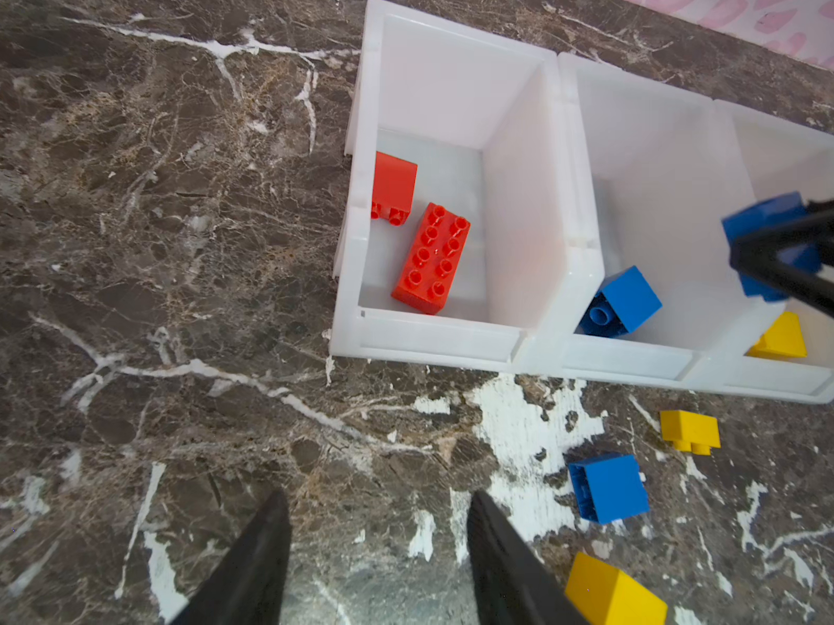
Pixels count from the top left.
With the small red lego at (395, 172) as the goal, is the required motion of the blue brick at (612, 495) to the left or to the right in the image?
Left.
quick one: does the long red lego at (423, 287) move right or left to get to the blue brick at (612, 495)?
Right.
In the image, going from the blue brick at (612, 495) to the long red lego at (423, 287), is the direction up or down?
Up.
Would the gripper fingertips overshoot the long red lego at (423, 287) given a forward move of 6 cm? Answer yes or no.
No.
